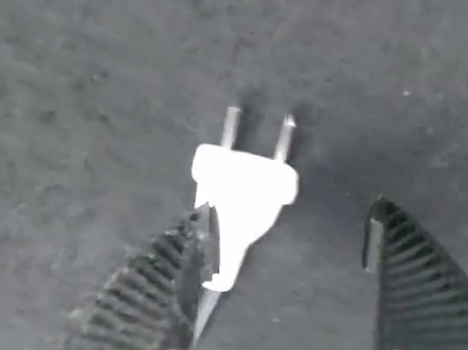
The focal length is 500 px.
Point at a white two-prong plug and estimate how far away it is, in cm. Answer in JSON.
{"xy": [248, 187], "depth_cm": 12.3}
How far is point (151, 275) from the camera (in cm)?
10.1
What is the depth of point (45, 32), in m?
0.11
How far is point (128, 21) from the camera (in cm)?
11.0
